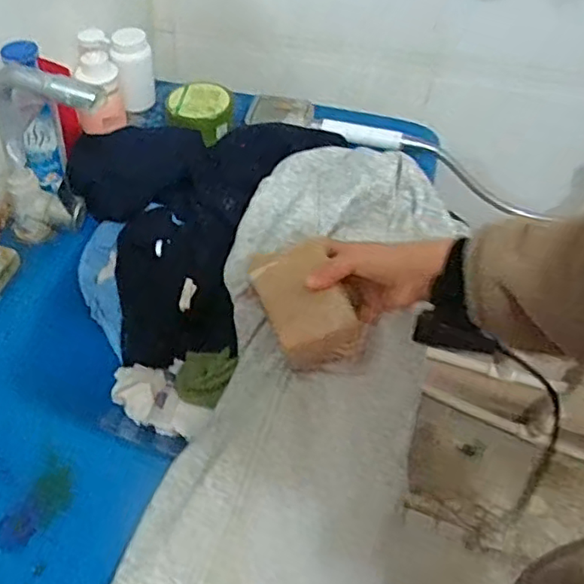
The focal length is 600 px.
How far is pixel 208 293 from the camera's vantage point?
0.742 m

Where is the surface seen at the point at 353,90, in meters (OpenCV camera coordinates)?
(0.090, -0.334, 1.007)

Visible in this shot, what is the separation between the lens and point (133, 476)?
0.562 m

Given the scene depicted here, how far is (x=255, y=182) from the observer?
0.731 m

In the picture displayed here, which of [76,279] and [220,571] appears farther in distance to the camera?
[76,279]

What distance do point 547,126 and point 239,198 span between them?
54.2 cm

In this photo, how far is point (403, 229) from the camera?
0.718 meters

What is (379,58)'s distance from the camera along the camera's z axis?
3.151 feet

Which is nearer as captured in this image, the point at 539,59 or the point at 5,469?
the point at 5,469

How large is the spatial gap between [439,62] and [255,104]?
0.972 feet

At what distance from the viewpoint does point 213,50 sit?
0.980 meters

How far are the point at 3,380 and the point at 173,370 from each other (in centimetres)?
21.4

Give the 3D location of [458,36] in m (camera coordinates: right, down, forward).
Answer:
(0.230, -0.376, 0.919)

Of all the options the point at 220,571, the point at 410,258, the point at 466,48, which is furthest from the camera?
the point at 466,48

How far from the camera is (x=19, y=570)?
482 mm

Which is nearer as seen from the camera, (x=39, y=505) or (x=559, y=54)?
(x=39, y=505)

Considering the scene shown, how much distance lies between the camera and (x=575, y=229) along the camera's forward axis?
0.481m

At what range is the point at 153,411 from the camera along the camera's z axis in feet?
2.161

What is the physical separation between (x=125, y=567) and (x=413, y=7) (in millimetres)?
814

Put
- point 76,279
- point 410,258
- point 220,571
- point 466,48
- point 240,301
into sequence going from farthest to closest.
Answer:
point 466,48
point 76,279
point 240,301
point 410,258
point 220,571

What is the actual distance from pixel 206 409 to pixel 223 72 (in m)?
0.612

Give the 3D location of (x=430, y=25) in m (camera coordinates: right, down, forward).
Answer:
(0.191, -0.393, 0.910)

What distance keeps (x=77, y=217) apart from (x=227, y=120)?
27.3cm
